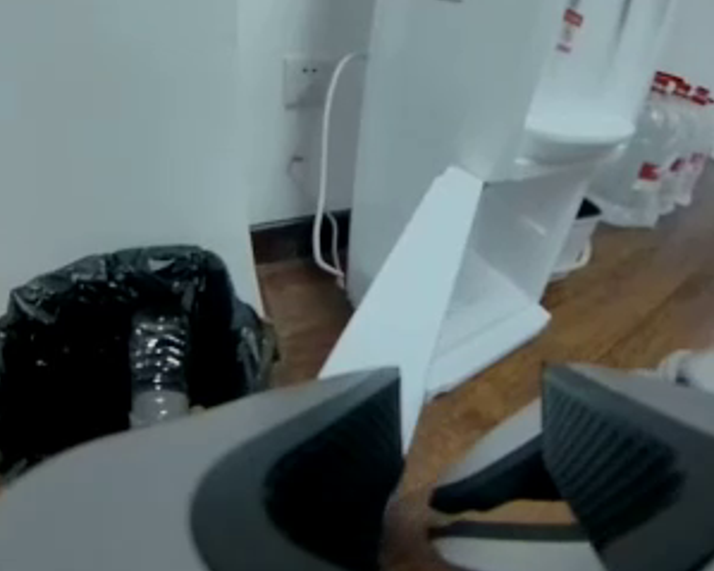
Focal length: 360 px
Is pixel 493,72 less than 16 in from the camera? Yes.
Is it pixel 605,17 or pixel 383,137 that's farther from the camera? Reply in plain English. The farther one is pixel 383,137.
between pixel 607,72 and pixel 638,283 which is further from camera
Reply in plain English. Pixel 638,283 is more distant.
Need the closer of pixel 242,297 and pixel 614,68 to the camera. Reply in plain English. It's pixel 614,68.
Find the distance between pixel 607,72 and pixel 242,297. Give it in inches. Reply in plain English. Around 21.7 in.
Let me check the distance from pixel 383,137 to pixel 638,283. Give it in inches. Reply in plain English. approx 30.8 in
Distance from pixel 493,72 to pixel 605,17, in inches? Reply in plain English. Around 6.8 in, point to point.
